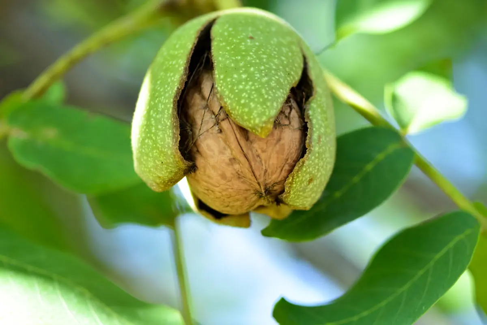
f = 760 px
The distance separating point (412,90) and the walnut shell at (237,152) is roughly 0.076 metres.
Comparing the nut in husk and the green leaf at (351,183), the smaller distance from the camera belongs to the nut in husk.
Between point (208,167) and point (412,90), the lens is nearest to point (208,167).
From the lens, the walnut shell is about 0.173 metres away.
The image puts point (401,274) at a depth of 0.181 metres.
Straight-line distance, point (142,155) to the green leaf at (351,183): 0.056 metres.
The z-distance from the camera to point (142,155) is 0.174 metres.
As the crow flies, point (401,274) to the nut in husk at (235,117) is 0.055 metres.
